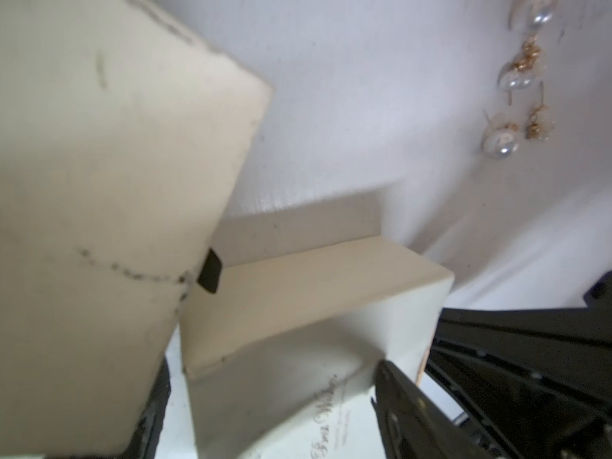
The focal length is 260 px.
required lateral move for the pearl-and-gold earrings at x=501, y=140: right
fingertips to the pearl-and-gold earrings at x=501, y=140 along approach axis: 2.2 in
